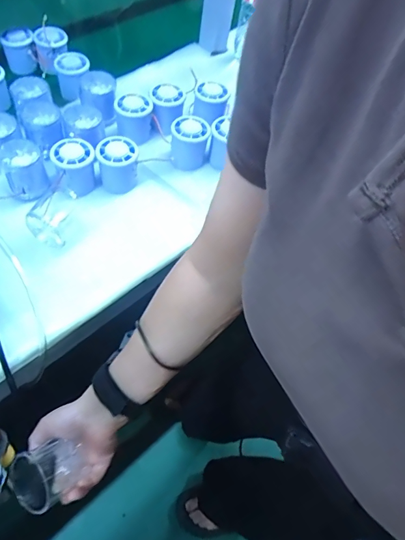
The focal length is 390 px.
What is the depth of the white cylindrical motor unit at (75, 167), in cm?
53.5
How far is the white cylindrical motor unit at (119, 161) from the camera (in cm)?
54.2
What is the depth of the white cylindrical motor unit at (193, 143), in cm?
58.0
